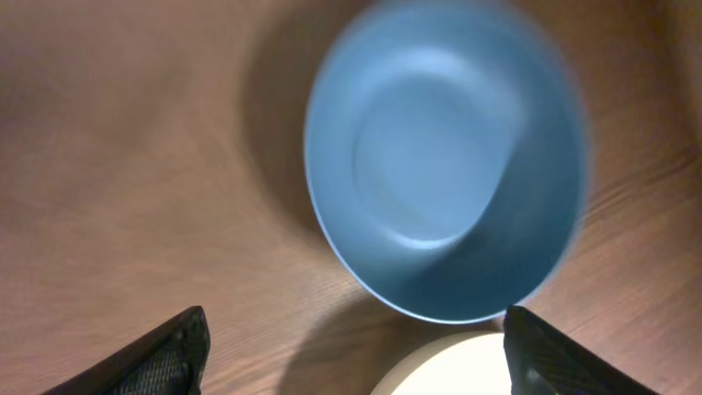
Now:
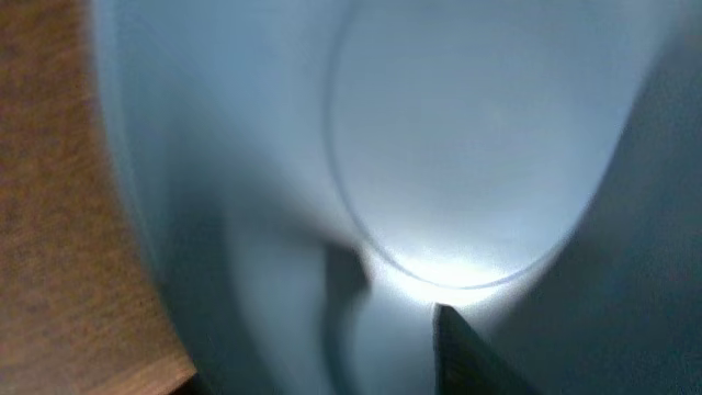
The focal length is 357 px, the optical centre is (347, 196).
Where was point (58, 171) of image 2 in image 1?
[292, 161]
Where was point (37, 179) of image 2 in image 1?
[286, 162]
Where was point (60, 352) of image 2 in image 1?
[280, 225]
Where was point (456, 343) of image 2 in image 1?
on the gripper
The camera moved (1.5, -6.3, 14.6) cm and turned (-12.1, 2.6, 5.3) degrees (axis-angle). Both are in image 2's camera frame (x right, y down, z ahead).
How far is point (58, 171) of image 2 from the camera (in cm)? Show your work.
Match in image 1: (292, 161)
Lens distortion: small
With the camera's turn undone = (292, 161) rotated by (12.1, -2.6, -5.3) degrees = (266, 88)
Disparity in x = 266 - 58 = 208 px
Pixels from centre = 266 - 347 = -81 px
Depth = (focal length * move right - pixels from centre * move ahead) / disparity = (357 * 1.5 - (-81) * 14.6) / 208 = (535.5 - (-1182.6)) / 208 = 1718.1 / 208 = 8.3 cm
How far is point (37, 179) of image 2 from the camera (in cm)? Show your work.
Match in image 1: (286, 162)
Lens distortion: small
With the camera's turn undone = (286, 162) rotated by (12.1, -2.6, -5.3) degrees = (260, 90)
Disparity in x = 260 - 37 = 223 px
Pixels from centre = 260 - 347 = -87 px
Depth = (focal length * move right - pixels from centre * move ahead) / disparity = (357 * 1.5 - (-87) * 14.6) / 223 = (535.5 - (-1270.2)) / 223 = 1805.7 / 223 = 8.1 cm
